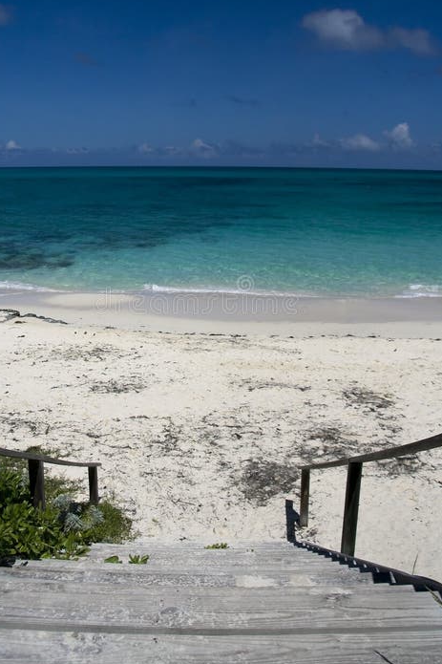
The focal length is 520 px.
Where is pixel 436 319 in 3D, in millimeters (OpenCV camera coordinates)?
(6669, -416, 16402)

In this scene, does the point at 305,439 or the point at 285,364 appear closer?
the point at 305,439

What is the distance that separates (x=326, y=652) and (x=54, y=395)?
27.1ft

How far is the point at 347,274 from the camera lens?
22189 mm

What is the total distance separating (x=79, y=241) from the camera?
98.5 ft

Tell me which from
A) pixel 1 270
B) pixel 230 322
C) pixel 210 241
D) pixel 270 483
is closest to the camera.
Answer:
pixel 270 483

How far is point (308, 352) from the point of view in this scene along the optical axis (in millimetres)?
12322

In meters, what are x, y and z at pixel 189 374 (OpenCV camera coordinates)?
(-0.66, 0.85, 10.79)

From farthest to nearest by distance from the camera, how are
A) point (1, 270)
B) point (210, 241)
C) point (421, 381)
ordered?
point (210, 241) → point (1, 270) → point (421, 381)

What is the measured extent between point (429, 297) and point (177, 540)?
619 inches

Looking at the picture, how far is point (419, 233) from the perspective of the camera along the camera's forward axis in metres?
34.9

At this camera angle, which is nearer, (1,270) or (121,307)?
(121,307)

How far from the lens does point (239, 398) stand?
9.76 meters

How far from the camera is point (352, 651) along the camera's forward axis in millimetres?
2188

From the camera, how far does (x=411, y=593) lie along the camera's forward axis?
2677mm

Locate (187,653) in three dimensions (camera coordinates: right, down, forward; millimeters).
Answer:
(-137, 1278, 2178)

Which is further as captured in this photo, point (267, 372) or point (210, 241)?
point (210, 241)

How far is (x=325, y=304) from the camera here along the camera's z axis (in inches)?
707

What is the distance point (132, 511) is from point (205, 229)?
1187 inches

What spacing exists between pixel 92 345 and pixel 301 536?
7670mm

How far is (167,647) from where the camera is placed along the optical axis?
221cm

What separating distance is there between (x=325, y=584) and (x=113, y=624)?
1265 millimetres

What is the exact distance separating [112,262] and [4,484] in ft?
68.8
